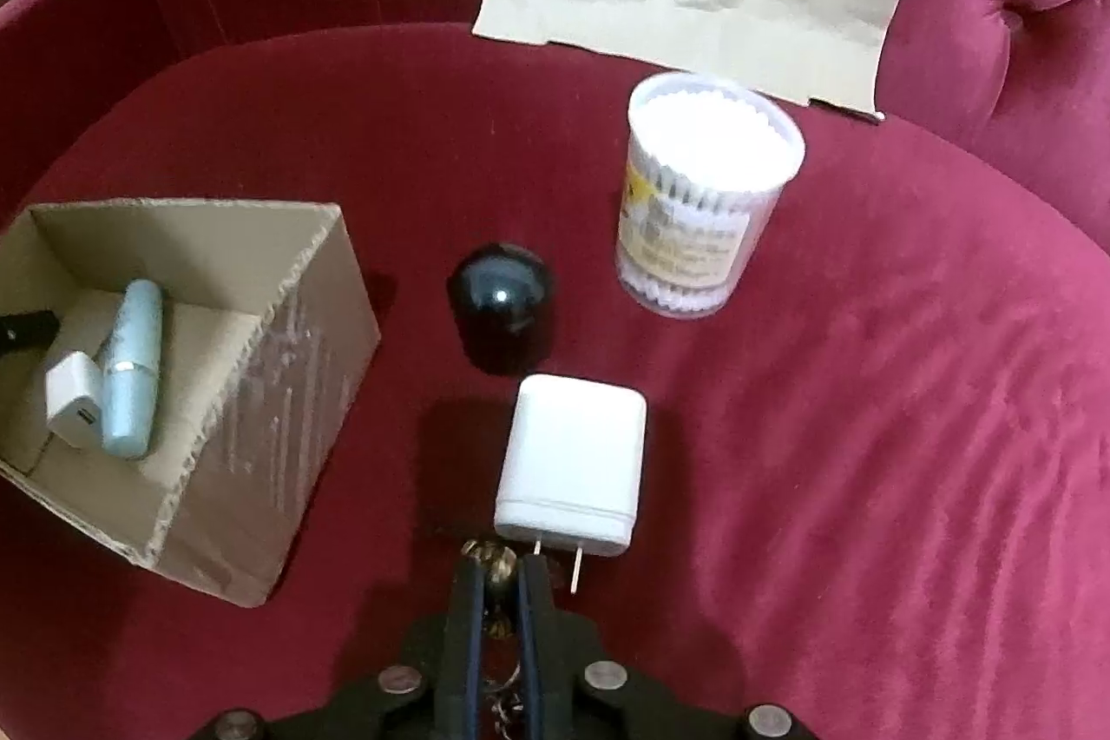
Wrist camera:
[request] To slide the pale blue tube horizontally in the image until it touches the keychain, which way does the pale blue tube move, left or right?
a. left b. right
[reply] b.
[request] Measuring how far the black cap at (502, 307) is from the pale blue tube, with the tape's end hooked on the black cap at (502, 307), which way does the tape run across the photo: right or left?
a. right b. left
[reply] b.
